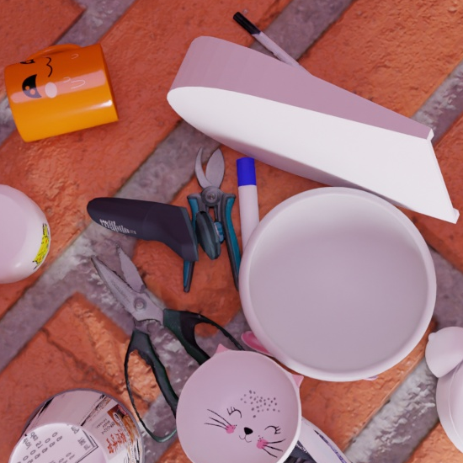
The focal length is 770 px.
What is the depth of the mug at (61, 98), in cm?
77.7
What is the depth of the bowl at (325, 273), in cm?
72.6
